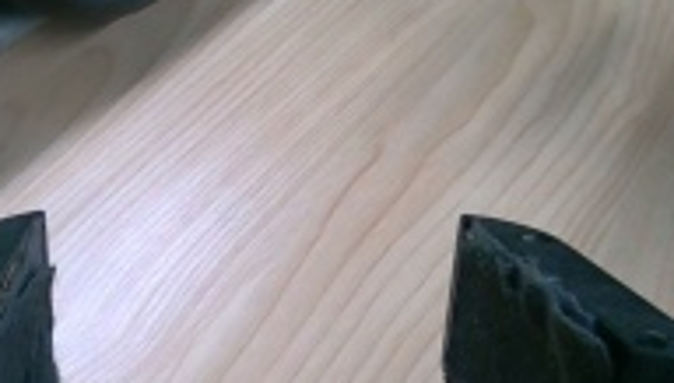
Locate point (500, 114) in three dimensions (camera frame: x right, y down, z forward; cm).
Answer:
(6.3, -3.0, 33.0)

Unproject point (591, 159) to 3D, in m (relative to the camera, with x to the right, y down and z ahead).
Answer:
(0.099, -0.012, 0.337)

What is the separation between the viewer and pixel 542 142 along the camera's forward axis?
0.331 meters

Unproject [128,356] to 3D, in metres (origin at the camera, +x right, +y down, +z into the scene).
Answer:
(-0.058, 0.046, 0.203)

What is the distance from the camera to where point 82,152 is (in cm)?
23.5

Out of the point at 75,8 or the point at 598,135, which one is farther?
the point at 598,135

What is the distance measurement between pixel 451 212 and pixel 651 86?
0.491 ft

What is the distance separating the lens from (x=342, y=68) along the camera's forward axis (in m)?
0.307

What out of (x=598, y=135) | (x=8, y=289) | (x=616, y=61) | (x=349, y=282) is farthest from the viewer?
(x=616, y=61)

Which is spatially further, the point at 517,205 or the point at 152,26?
the point at 517,205

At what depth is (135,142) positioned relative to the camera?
0.806 ft

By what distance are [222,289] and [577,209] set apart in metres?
0.154

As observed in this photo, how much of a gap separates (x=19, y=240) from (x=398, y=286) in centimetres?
18.0

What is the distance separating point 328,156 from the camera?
277 mm

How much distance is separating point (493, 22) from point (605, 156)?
76 millimetres

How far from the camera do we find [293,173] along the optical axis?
266 millimetres

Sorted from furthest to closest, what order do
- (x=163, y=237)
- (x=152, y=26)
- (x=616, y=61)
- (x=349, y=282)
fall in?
1. (x=616, y=61)
2. (x=152, y=26)
3. (x=349, y=282)
4. (x=163, y=237)

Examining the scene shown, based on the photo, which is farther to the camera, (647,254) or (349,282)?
(647,254)

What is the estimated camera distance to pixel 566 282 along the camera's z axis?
89 millimetres

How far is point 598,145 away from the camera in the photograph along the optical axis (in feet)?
1.131

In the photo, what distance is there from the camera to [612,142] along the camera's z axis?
1.146ft

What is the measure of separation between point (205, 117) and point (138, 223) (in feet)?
0.171

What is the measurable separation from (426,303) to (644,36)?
0.217 meters
